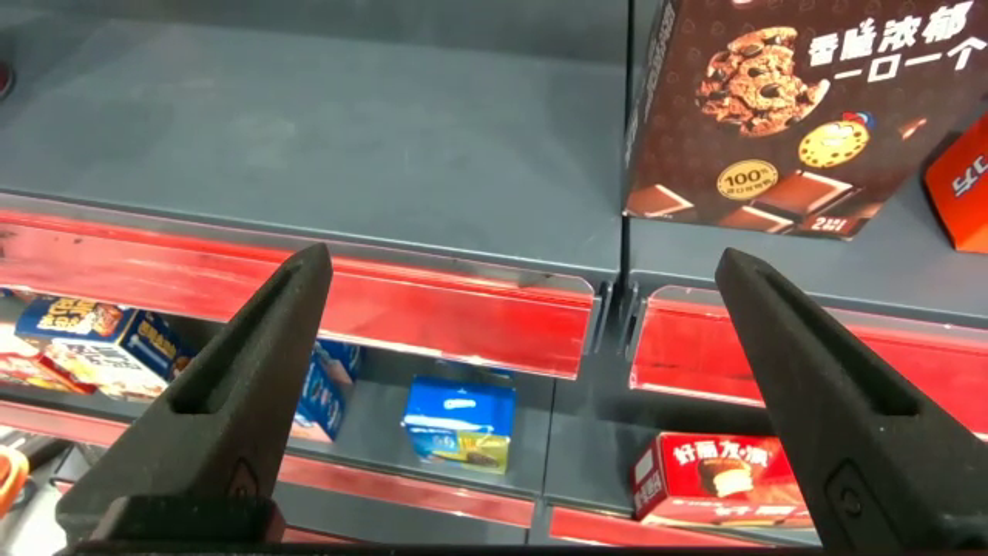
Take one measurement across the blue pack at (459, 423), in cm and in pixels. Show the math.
True span ≈ 9.7 cm
Endpoints: (404, 416), (511, 431)
Span in the image = √((511 − 404)² + (431 − 416)²) = 108 px
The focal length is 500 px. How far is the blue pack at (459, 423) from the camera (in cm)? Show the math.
Distance = focal length × true span / span in the image = 500 × 9.7 / 108 = 44.9 cm
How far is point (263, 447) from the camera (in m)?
0.09
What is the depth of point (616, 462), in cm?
54.7
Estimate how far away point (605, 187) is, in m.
0.22
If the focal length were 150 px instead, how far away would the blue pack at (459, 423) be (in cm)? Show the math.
Distance = focal length × true span / span in the image = 150 × 9.7 / 108 = 13.5 cm
